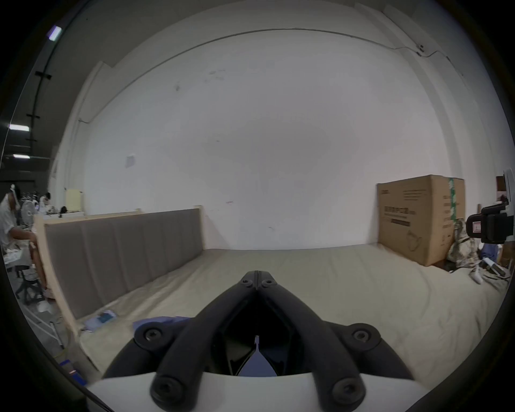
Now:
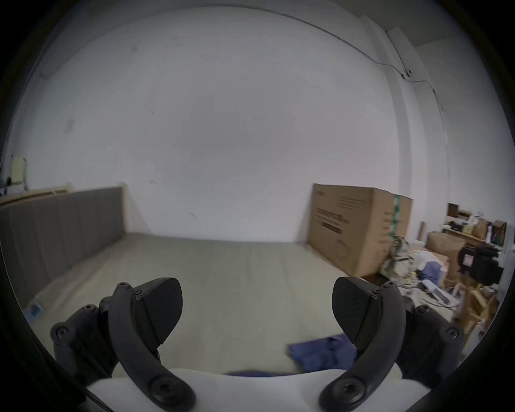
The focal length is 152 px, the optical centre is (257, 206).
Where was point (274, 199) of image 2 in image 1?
[344, 204]
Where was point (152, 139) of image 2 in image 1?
[222, 163]
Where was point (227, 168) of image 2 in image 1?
[298, 180]
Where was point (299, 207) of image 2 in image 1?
[367, 208]
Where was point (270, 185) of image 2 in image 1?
[338, 191]
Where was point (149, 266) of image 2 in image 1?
[238, 275]
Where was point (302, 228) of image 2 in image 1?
[372, 229]
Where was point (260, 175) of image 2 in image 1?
[328, 183]
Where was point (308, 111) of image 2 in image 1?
[355, 116]
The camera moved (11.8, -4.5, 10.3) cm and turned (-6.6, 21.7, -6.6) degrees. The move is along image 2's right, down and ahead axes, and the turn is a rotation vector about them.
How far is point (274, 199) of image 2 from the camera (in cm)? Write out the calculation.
Same point in image 1: (344, 204)
Lens distortion: too large to triangulate
Depth ≈ 115.5 cm
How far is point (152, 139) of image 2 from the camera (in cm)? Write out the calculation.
Same point in image 1: (222, 163)
Lens distortion: too large to triangulate
Depth ≈ 89.5 cm
